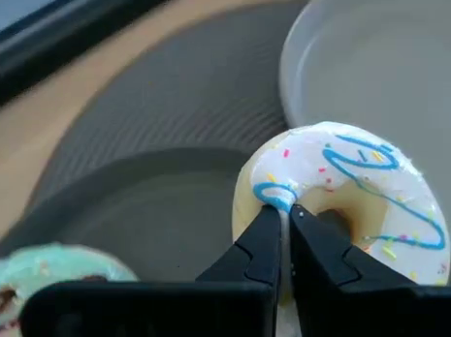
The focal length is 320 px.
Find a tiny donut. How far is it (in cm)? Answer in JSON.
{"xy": [326, 167], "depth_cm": 11.0}
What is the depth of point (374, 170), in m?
0.11
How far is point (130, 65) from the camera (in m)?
0.20
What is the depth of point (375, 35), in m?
0.21
